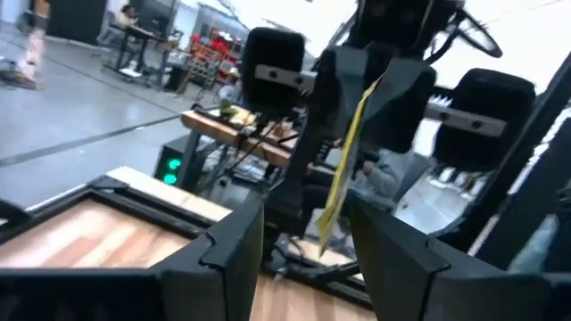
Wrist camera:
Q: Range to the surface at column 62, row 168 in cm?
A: roughly 221.3cm
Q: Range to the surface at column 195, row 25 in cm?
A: roughly 469.6cm
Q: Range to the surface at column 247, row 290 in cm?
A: roughly 7.9cm
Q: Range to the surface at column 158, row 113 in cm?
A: roughly 430.7cm
